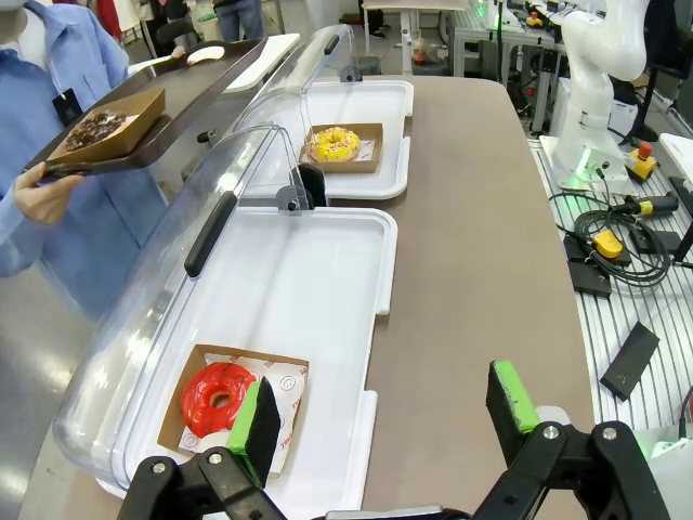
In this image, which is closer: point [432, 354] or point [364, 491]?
point [364, 491]
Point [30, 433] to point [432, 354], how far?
169.2 cm
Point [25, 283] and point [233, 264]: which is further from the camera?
point [25, 283]
